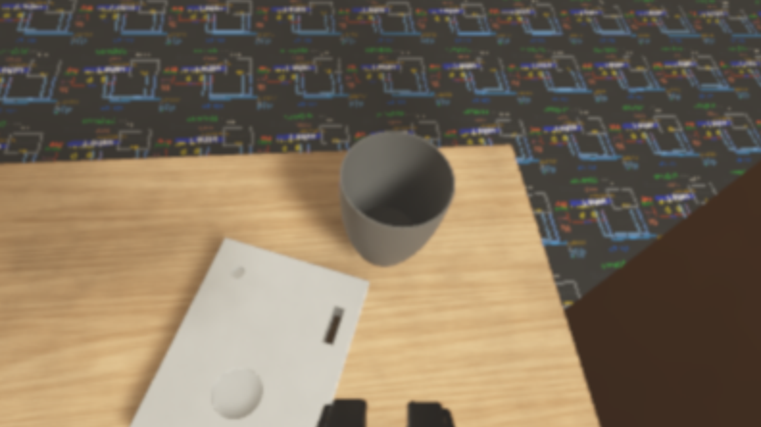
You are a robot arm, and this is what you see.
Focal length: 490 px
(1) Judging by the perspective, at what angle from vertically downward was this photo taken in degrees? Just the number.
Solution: 31
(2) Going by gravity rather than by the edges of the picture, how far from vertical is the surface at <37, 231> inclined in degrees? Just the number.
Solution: 90
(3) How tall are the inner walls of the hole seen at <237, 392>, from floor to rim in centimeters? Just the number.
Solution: 0.5
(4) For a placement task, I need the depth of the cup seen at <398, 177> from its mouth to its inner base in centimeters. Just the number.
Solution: 7.2
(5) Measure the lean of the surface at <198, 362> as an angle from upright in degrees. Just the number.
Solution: 90
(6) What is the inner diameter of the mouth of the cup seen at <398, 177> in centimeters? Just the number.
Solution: 6.6
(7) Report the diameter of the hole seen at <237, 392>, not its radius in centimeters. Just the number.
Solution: 2.9
